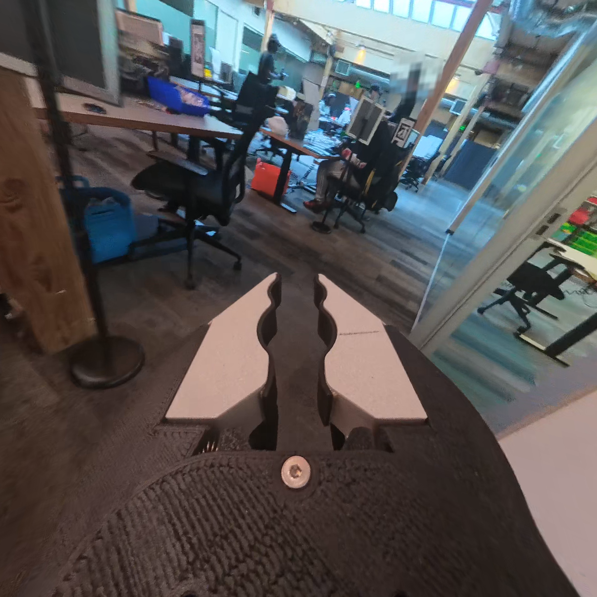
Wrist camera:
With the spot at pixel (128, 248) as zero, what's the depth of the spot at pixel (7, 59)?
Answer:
Approximately -39.6 inches.
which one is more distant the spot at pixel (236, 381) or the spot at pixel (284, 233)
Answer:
The spot at pixel (284, 233).
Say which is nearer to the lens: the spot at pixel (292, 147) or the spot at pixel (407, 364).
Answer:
The spot at pixel (407, 364).
